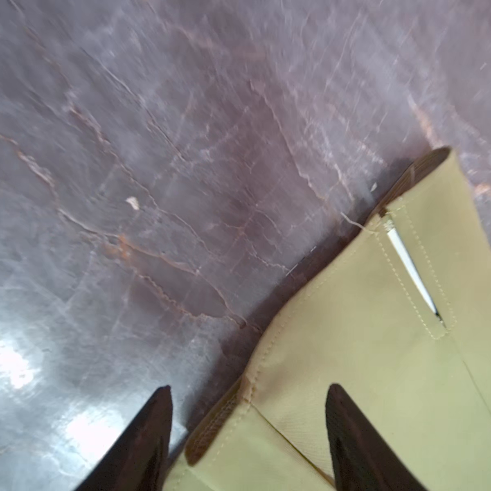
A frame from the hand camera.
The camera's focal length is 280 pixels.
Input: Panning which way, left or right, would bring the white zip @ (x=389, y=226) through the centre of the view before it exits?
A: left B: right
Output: B
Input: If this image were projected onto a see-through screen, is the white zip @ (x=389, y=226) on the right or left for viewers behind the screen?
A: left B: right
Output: A
